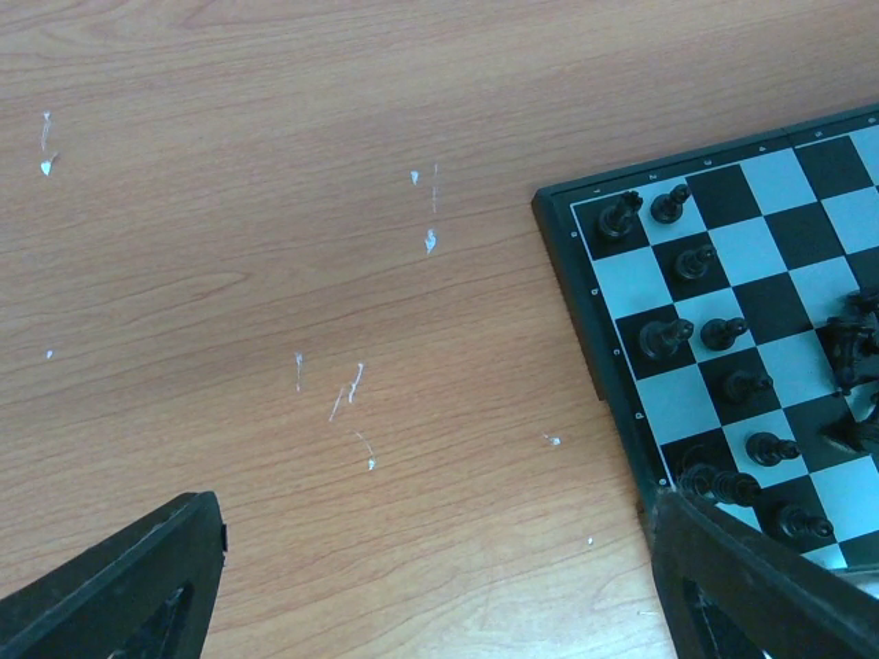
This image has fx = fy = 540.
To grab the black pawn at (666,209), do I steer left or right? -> right
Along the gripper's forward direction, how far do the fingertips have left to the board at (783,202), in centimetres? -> 21.1cm
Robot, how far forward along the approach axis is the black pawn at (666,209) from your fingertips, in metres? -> 0.199m
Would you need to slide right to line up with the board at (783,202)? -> yes
